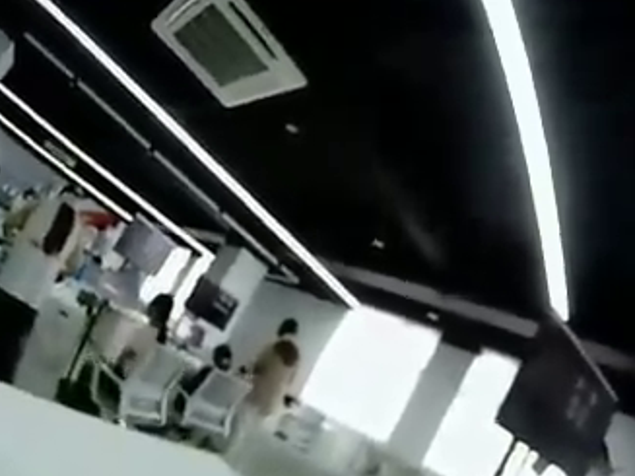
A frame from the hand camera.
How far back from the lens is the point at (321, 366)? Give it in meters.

5.659

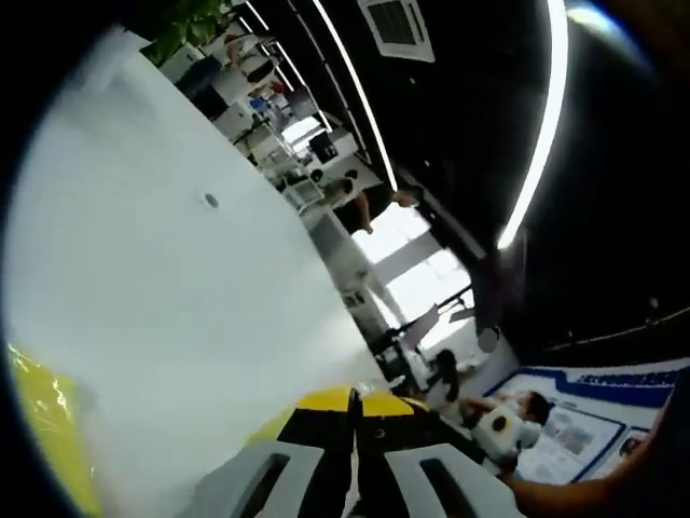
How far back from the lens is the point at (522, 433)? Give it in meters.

0.183

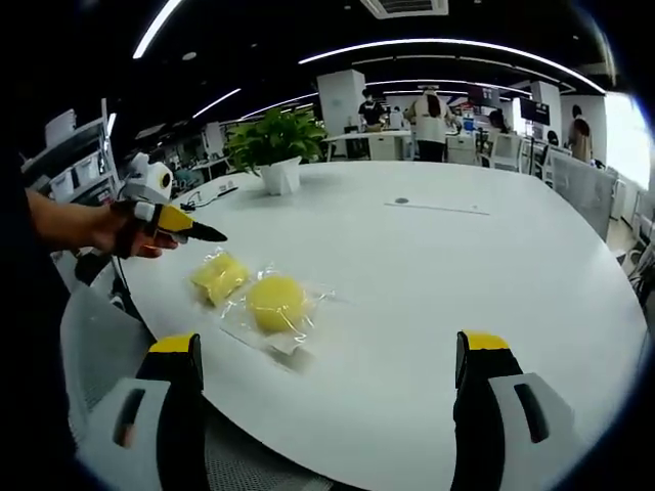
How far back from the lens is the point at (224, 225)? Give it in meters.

0.631

